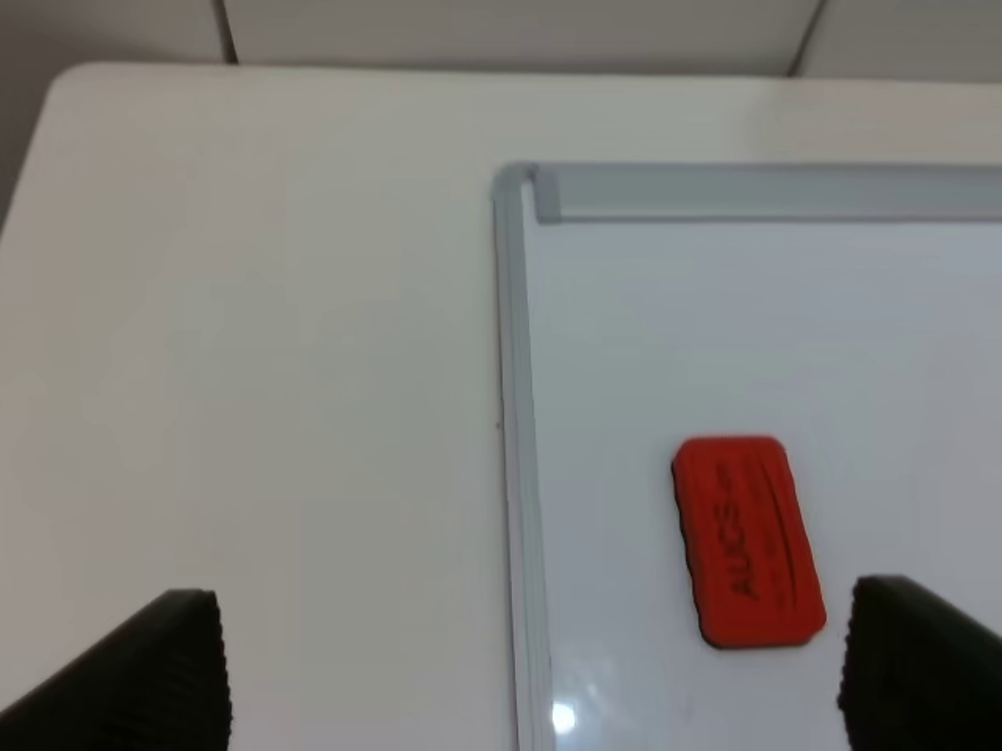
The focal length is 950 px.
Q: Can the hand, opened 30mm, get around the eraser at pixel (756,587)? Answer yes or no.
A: no
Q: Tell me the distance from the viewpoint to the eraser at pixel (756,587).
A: Around 47.8cm.
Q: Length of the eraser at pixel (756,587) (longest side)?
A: I make the eraser at pixel (756,587) about 11.3cm.
